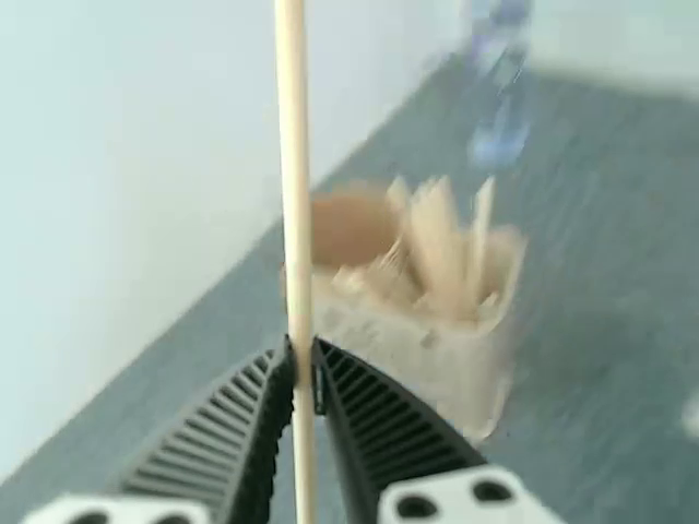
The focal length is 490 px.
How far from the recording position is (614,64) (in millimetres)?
622

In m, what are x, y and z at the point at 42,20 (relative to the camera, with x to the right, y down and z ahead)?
(-0.216, -0.173, 0.348)

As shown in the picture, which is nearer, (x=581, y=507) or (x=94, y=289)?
(x=581, y=507)

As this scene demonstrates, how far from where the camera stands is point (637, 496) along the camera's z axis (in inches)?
13.21

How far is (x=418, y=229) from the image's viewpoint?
1.049 ft

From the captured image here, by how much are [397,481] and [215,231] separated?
48.3 centimetres

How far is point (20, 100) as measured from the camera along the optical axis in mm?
357

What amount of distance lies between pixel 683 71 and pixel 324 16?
0.417 metres

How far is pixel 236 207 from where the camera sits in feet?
1.777

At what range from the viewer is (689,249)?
1.439 feet

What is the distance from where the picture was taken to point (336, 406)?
99 mm

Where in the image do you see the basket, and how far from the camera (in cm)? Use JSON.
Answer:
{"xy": [437, 328], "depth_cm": 31.0}

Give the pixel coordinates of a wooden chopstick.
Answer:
[292, 206]

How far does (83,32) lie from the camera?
1.219 ft

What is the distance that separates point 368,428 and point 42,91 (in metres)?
0.390

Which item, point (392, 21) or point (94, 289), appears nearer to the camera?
point (94, 289)

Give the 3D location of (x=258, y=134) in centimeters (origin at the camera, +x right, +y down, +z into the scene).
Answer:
(-9.5, -13.8, 52.7)

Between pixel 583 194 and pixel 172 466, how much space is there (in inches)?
20.12
